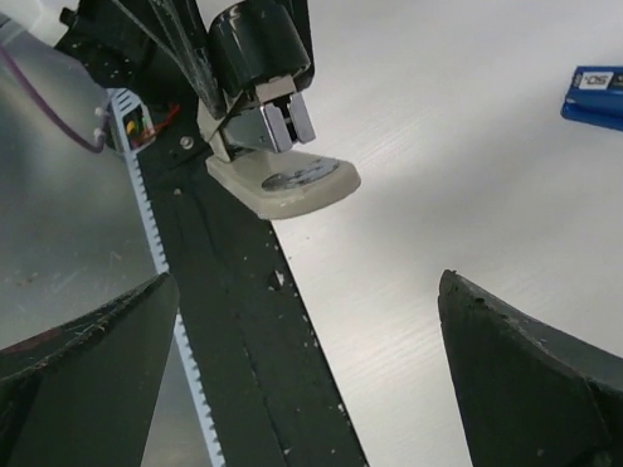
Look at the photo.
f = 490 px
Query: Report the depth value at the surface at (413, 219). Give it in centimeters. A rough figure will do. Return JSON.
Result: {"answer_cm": 41}
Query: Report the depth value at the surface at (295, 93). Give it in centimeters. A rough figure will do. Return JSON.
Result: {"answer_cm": 16}
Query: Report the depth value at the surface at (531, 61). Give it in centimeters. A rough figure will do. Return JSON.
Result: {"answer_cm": 40}
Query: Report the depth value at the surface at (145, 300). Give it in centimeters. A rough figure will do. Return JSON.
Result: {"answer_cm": 12}
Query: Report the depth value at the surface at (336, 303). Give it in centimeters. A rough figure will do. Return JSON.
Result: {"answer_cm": 42}
